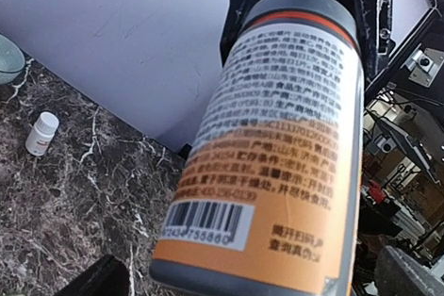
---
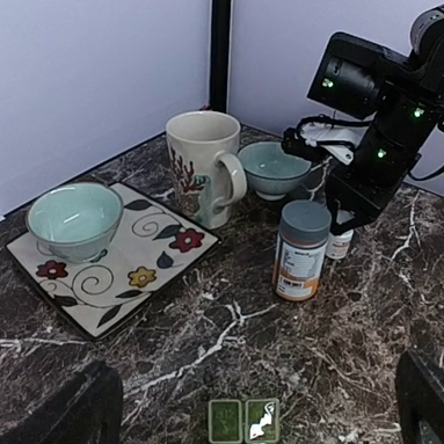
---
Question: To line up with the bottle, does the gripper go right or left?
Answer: Right

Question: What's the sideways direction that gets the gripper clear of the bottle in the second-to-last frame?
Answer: Right

